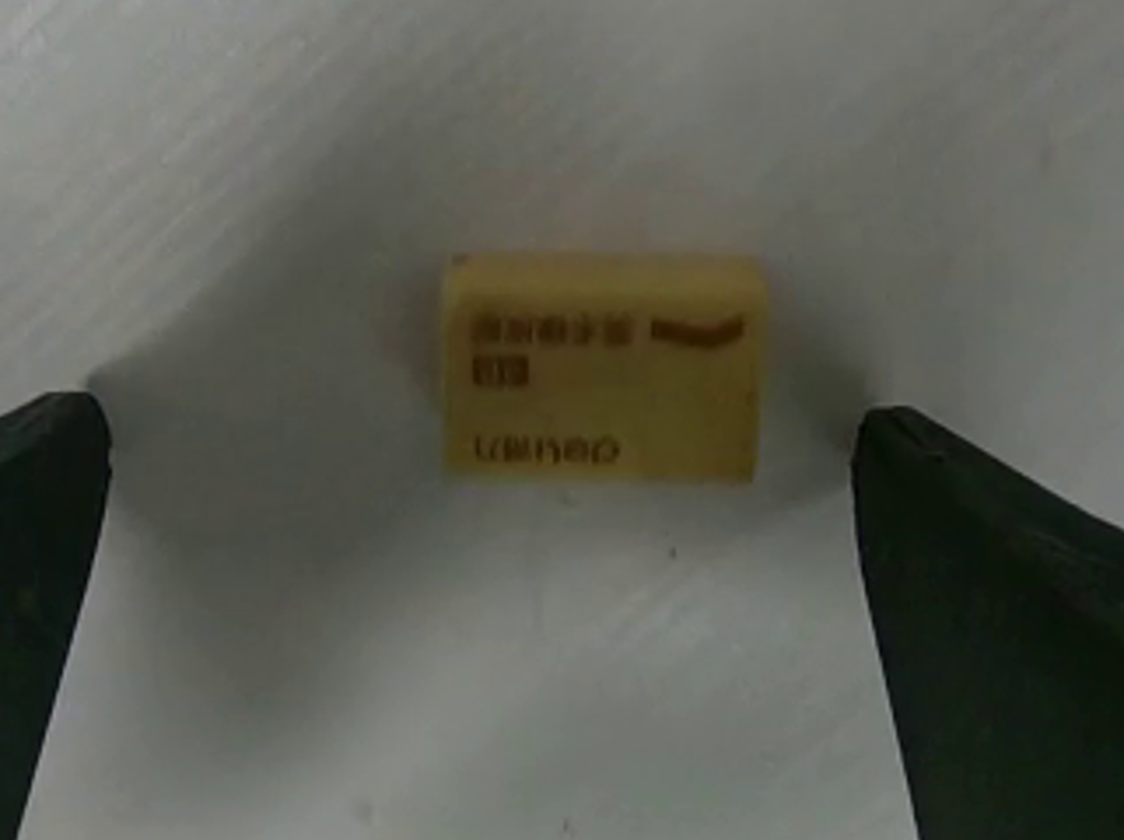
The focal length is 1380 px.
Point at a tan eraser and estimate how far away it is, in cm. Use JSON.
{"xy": [600, 365], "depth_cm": 13.6}
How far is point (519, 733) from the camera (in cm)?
16.2
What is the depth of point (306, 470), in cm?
15.2
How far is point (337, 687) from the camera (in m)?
0.160
